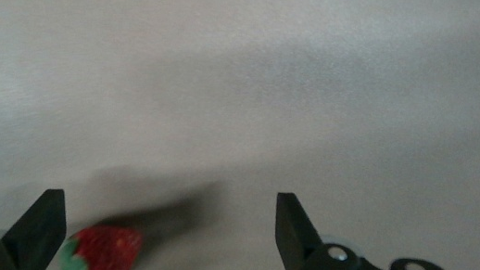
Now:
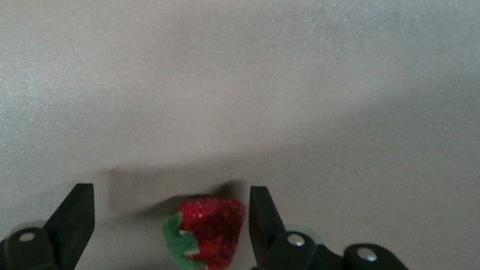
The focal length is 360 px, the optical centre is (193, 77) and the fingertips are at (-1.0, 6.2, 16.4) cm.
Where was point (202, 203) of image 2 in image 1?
[98, 231]
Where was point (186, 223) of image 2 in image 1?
[80, 248]
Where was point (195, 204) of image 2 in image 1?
[91, 231]
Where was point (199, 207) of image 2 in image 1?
[95, 234]
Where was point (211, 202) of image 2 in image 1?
[107, 231]
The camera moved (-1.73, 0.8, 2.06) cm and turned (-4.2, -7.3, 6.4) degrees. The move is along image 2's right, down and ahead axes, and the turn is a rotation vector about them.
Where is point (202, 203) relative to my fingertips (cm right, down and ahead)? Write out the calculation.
Same point in image 1: (98, 231)
Lens distortion: small
Without the rotation = (98, 231) rotated by (4.2, 7.3, -6.4) degrees = (163, 204)
Shift in x = 163 - 202 = -39 px
Pixels from centre = 163 - 193 = -30 px
Depth = (focal length * move right - pixels from centre * move ahead) / shift = (360 * (-1.73) - (-30) * 2.06) / (-39) = (-622.8 - (-61.8)) / (-39) = -561 / (-39) = 14.4 cm
Right of the camera = (x - centre x) * depth / focal length = (202 - 193) * 14.4 / 360 = 0.4 cm
Down from the camera = (y - centre y) * depth / focal length = (203 - 77) * 14.4 / 360 = 5.0 cm
From the fingertips = (right, down, depth) - fingertips = (0.4, 5.0, 14.4) - (-1.0, 6.2, 16.4) = (1.4, -1.2, -2.0) cm
Is that point where the fingertips would close? maybe
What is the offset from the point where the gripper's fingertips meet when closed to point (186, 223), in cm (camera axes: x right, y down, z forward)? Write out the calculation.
Same point in image 1: (80, 248)
Lens distortion: small
Without the rotation = (80, 248) rotated by (4.2, 7.3, -6.4) degrees = (148, 221)
Shift in x = 148 - 186 = -38 px
Pixels from centre = 148 - 193 = -45 px
Depth = (focal length * move right - pixels from centre * move ahead) / shift = (360 * (-1.73) - (-45) * 2.06) / (-38) = (-622.8 - (-92.7)) / (-38) = -530.1 / (-38) = 14.0 cm
Right of the camera = (x - centre x) * depth / focal length = (186 - 193) * 14.0 / 360 = -0.3 cm
Down from the camera = (y - centre y) * depth / focal length = (223 - 77) * 14.0 / 360 = 5.7 cm
From the fingertips = (right, down, depth) - fingertips = (-0.3, 5.7, 14.0) - (-1.0, 6.2, 16.4) = (0.7, -0.5, -2.4) cm
Is that point where the fingertips would close? yes
